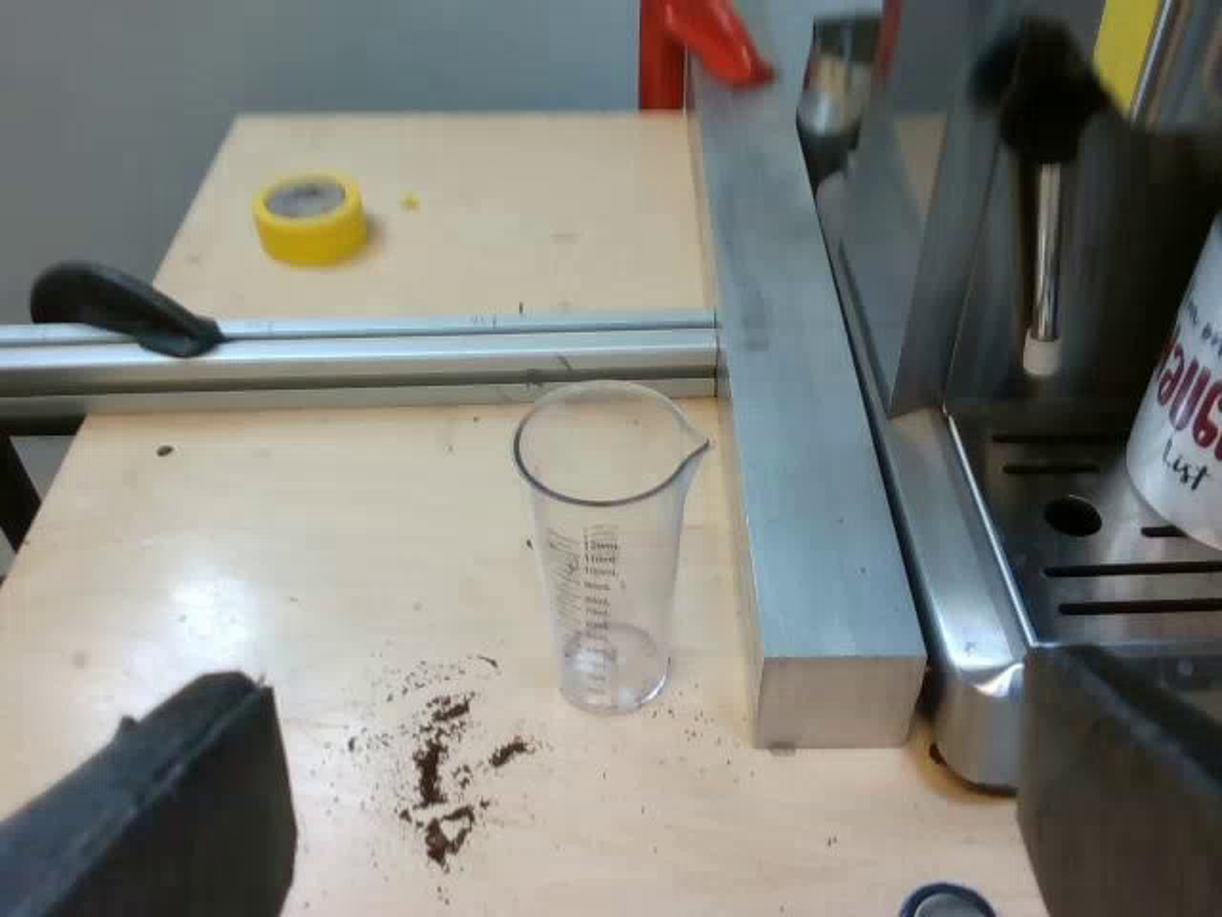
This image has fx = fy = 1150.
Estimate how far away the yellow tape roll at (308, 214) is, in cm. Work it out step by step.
Real span ~ 5.4 cm
Edge pixels: (254, 219), (363, 219)
Span in the image = 363 - 254 = 109 px
Distance from the camera = focal length * real span / span in the image = 1150 * 5.4 / 109 = 57.0 cm
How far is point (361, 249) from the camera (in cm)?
61.5
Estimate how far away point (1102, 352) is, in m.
0.414
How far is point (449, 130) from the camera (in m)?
0.707
